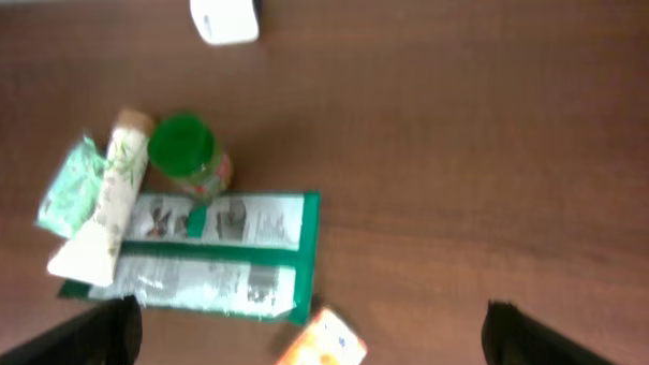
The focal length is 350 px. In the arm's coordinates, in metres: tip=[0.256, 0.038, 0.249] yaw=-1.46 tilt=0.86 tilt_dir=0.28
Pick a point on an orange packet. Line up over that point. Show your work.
Orange packet: pixel (323, 355)
Going straight down, the gripper lands at: (353, 339)
Gap right in the image ≈ -0.027 m
Gap up in the image ≈ -0.014 m
Image right, in the arm's axes = (cos(yaw), sin(yaw)) = (cos(-1.46), sin(-1.46)) = (0.111, -0.994)
Image up, in the arm's axes = (-sin(yaw), cos(yaw)) = (0.994, 0.111)
Move = gap right * image right + gap up * image up = -0.027 * (0.111, -0.994) + (-0.014) * (0.994, 0.111) = (-0.017, 0.025) m
New position = tip + move = (0.256, 0.038) + (-0.017, 0.025) = (0.239, 0.063) m
Distance to move = sqrt((-0.017)^2 + 0.025^2) = 0.030 m
Already lined up (within 0.02 m)? 0.030 >= 0.02, so no
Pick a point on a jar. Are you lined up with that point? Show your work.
Jar: pixel (188, 155)
Going straight down, the gripper lands at: (353, 339)
Gap right in the image ≈ -0.151 m
Gap up in the image ≈ 0.165 m
Image right, in the arm's axes = (cos(yaw), sin(yaw)) = (cos(-1.46), sin(-1.46)) = (0.111, -0.994)
Image up, in the arm's axes = (-sin(yaw), cos(yaw)) = (0.994, 0.111)
Move = gap right * image right + gap up * image up = -0.151 * (0.111, -0.994) + 0.165 * (0.994, 0.111) = (0.147, 0.168) m
New position = tip + move = (0.256, 0.038) + (0.147, 0.168) = (0.403, 0.206) m
Distance to move = sqrt(0.147^2 + 0.168^2) = 0.223 m
Lined up (within 0.02 m)? 0.223 >= 0.02, so no
